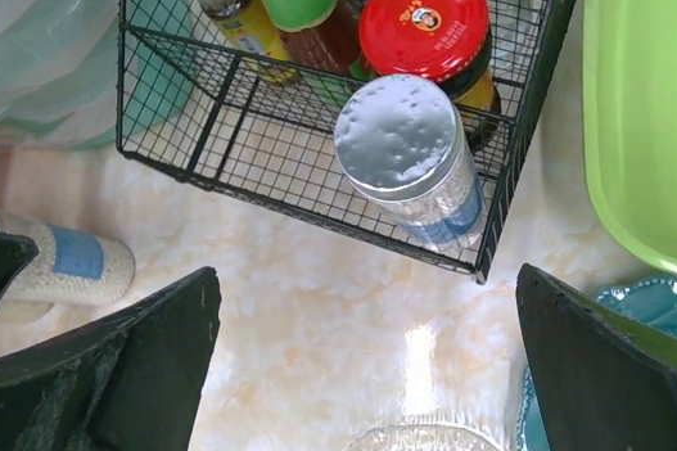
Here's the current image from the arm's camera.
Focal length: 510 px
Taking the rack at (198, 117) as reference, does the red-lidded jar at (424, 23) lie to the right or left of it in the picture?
right

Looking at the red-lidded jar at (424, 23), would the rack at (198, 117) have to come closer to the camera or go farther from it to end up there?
closer

